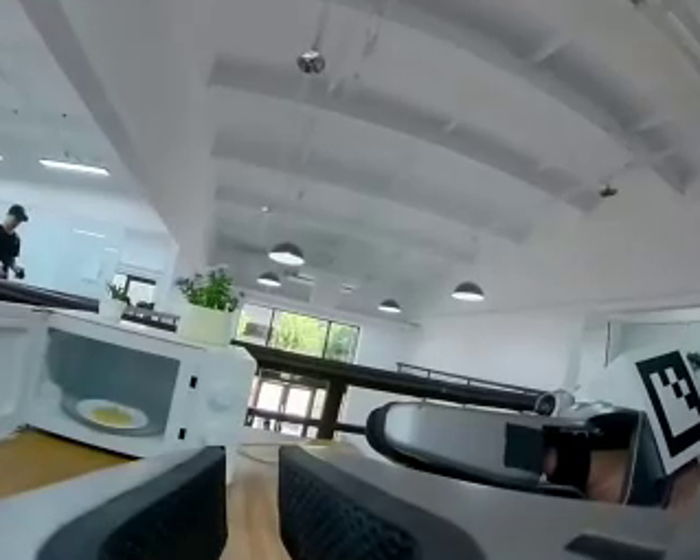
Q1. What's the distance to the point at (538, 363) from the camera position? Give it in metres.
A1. 5.59 m

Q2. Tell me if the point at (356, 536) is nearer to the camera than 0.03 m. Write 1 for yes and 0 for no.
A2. 0

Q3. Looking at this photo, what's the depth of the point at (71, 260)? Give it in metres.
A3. 3.87 m

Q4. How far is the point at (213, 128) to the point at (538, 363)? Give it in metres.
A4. 6.22 m

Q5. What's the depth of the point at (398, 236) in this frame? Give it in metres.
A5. 5.88 m

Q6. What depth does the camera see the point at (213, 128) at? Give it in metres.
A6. 3.77 m

